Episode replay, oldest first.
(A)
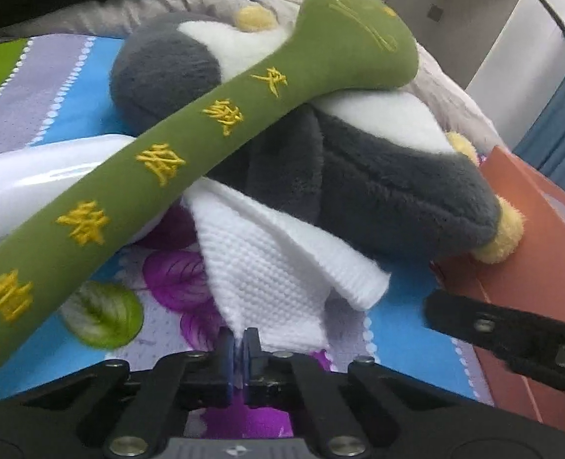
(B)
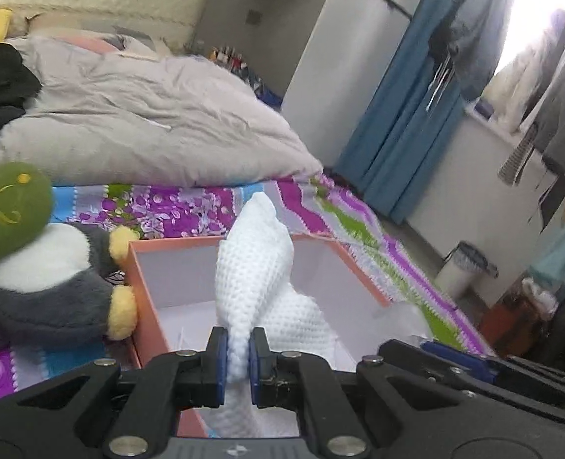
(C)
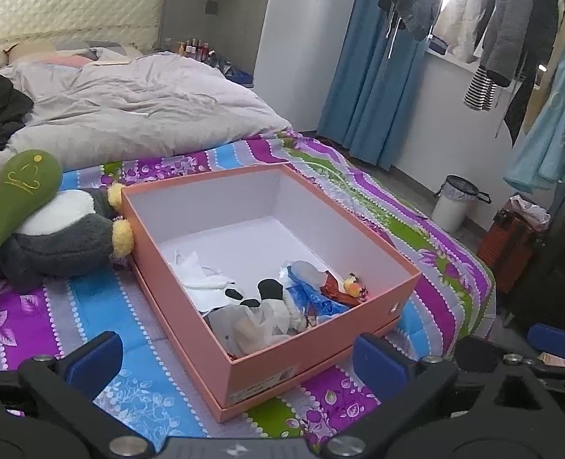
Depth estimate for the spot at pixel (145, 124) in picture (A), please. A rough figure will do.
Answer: 21 cm
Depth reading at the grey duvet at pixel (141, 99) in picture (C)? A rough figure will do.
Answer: 99 cm
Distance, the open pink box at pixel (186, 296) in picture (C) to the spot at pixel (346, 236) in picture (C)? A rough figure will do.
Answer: 31 cm
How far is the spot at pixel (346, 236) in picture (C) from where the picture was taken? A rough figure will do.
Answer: 59 cm
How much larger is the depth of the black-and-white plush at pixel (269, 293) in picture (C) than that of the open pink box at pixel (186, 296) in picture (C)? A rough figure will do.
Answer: 12 cm
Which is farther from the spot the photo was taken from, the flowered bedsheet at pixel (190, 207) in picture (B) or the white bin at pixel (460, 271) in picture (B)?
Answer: the white bin
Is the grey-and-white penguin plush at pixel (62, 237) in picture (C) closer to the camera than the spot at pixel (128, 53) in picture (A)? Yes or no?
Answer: no
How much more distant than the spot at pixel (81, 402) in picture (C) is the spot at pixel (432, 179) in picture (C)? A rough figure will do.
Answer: 230 cm
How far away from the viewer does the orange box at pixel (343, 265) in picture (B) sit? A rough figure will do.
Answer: 54 cm
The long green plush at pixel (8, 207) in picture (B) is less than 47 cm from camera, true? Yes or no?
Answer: yes
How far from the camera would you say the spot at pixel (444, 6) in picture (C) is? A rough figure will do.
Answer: 137 cm
